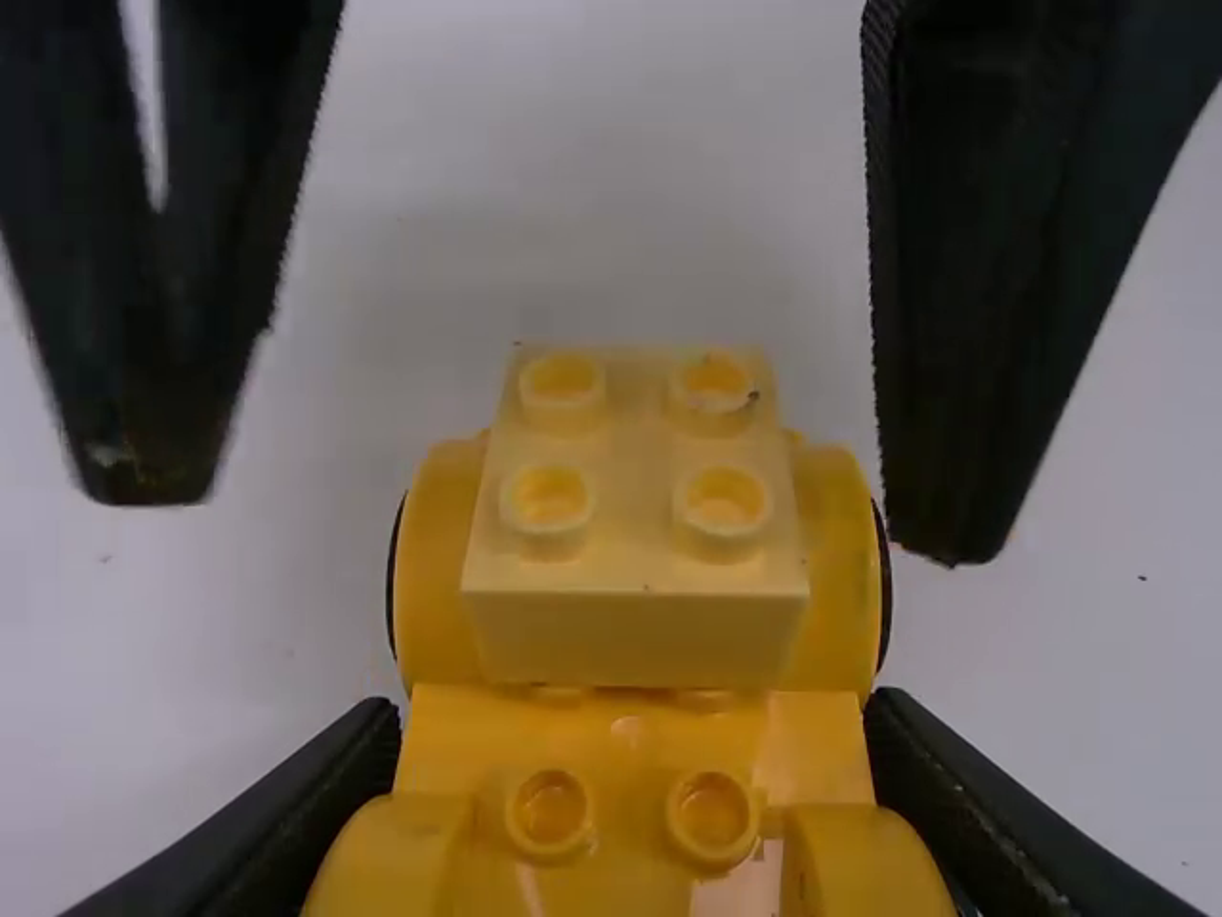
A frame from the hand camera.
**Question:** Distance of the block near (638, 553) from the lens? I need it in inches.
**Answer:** Approx. 2.6 in

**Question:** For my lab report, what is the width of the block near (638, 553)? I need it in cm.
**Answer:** Approx. 3.0 cm

